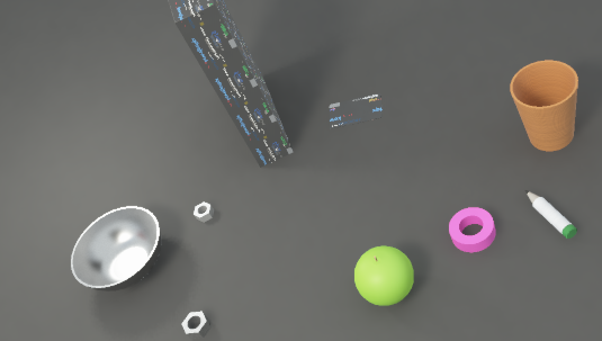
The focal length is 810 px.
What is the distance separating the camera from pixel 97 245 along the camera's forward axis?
1.241 m

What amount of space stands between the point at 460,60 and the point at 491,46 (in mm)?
52

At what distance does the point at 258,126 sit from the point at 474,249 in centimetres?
37.6

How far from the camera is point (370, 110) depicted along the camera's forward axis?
49.64 inches

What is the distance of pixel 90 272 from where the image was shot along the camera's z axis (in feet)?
3.978

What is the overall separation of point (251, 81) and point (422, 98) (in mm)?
276

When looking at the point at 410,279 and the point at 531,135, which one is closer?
the point at 410,279

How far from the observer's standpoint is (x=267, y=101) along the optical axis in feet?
3.919

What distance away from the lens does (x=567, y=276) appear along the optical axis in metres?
0.969

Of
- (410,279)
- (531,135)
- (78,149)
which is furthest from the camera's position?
(78,149)

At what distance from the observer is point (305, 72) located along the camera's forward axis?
1.372 metres

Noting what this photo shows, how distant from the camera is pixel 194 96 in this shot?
4.696 ft

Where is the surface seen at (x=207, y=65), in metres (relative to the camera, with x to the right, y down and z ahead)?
(-0.127, -0.143, 1.108)

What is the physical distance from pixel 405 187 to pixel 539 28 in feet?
1.154

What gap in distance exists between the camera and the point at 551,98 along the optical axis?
110.2 cm

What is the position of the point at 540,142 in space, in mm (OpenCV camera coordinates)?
(327, -39, 1085)
